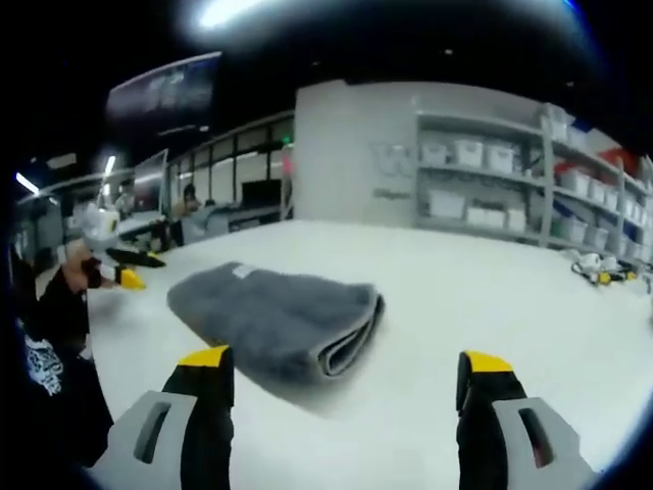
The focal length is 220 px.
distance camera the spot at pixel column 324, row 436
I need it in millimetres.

Approximately 124 mm.

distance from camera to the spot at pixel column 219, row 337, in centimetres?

That's 20.8 cm.

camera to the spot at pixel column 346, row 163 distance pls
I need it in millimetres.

2734 mm from the camera.

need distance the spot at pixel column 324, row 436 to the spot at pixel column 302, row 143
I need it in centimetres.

Close to 322.0 cm.

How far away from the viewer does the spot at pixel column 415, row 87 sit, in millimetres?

Looks like 2118 mm.

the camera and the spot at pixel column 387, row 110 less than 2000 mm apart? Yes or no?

No

